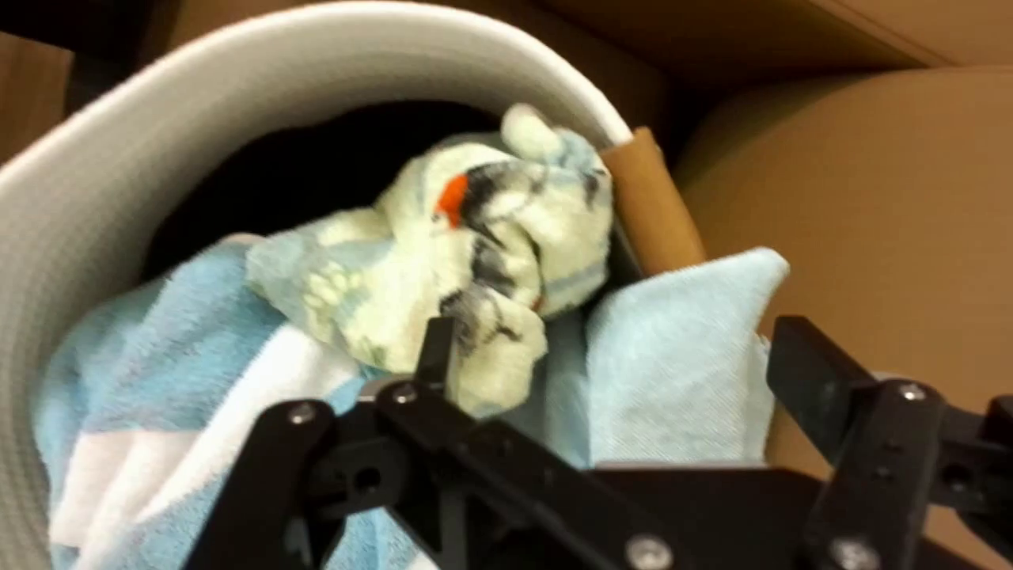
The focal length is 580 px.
A ruler laid along the brown handle seen at [653, 207] would read about 6 centimeters.
To grasp the brown handle seen at [653, 207], the gripper must open about 3 centimeters.
The camera sees the pale-blue cloth seen at [677, 365] at a depth of 26 centimeters.
The brown handle seen at [653, 207] has a depth from the camera of 26 centimeters.
